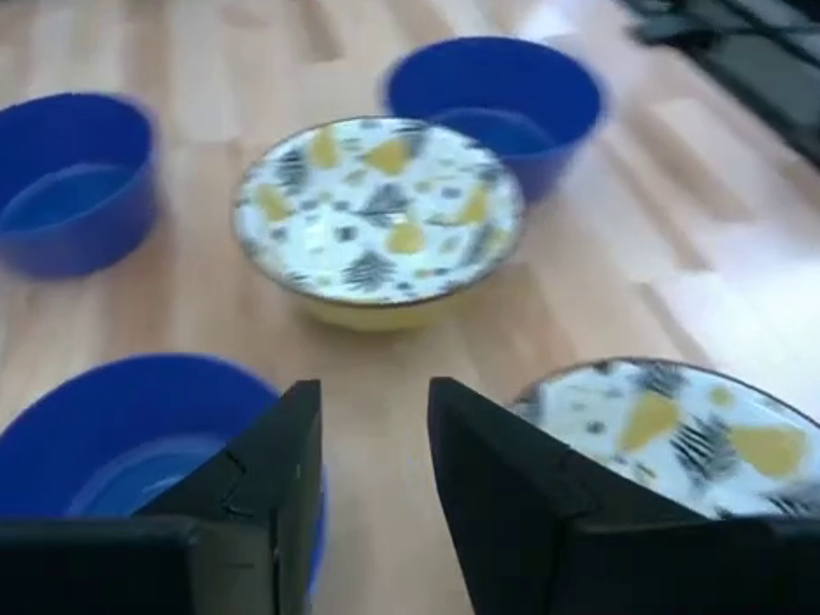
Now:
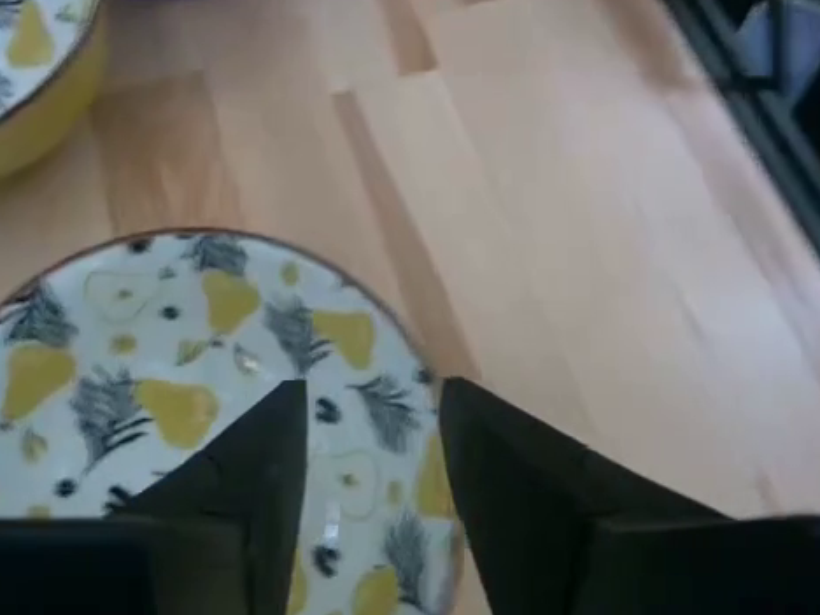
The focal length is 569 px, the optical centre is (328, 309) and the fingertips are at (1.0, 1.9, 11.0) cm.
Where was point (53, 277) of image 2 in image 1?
[548, 385]
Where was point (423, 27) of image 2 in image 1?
[690, 239]
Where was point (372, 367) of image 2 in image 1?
[800, 474]
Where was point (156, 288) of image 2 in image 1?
[599, 405]
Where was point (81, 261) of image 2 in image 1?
[567, 376]
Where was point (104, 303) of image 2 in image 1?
[564, 413]
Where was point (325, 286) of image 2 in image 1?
[750, 405]
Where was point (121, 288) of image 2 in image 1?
[578, 402]
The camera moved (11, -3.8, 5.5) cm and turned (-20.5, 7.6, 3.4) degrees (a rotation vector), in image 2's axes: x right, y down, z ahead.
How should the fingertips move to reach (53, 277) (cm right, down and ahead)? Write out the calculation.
In image 1: (548, 385)
Lens distortion: small
Without the rotation = (548, 385) rotated by (20.5, -7.6, -3.4) degrees = (466, 169)
Shift in x = 466 - 53 = 413 px
Pixels from centre = 466 - 328 = 138 px
Depth = (focal length × move right - pixels from centre × move ahead) / shift = (569 × 11 - 138 × 5.5) / 413 = (6259 - 759) / 413 = 5500 / 413 = 13.3 cm
Right of the camera = (x - centre x) × depth / focal length = (53 - 328) × 13.3 / 569 = -6.4 cm
Down from the camera = (y - centre y) × depth / focal length = (277 - 309) × 13.3 / 569 = -0.7 cm
Offset = (right, down, depth) - fingertips = (-6.4, -0.7, 13.3) - (1.0, 1.9, 11.0) = (-7.4, -2.6, 2.3) cm
Between the fingers? no
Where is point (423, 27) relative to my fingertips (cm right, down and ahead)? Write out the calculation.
In image 1: (690, 239)
Lens distortion: small
Without the rotation = (690, 239) rotated by (20.5, -7.6, -3.4) degrees = (616, 6)
Shift in x = 616 - 423 = 193 px
Pixels from centre = 616 - 328 = 288 px
Depth = (focal length × move right - pixels from centre × move ahead) / shift = (569 × 11 - 288 × 5.5) / 193 = (6259 - 1584) / 193 = 4675 / 193 = 24.2 cm
Right of the camera = (x - centre x) × depth / focal length = (423 - 328) × 24.2 / 569 = 4.0 cm
Down from the camera = (y - centre y) × depth / focal length = (27 - 309) × 24.2 / 569 = -12.0 cm
Offset = (right, down, depth) - fingertips = (4.0, -12.0, 24.2) - (1.0, 1.9, 11.0) = (3.0, -13.9, 13.2) cm
Between the fingers? no
